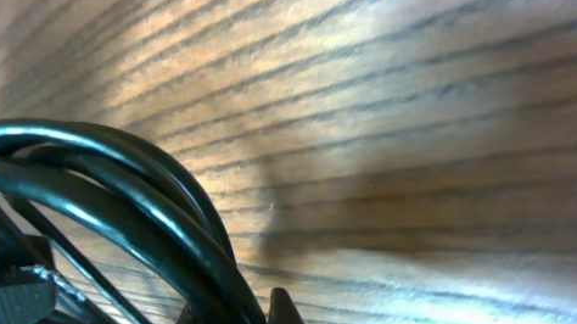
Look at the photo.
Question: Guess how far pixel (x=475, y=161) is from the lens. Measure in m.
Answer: 0.089 m

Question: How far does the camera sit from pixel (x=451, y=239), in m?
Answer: 0.095 m

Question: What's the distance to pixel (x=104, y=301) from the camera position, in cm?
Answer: 16.4 cm

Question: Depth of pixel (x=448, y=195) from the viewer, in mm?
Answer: 93 mm

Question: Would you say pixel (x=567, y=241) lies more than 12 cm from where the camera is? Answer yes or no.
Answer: no

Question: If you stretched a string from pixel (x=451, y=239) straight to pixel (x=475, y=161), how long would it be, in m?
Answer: 0.019 m

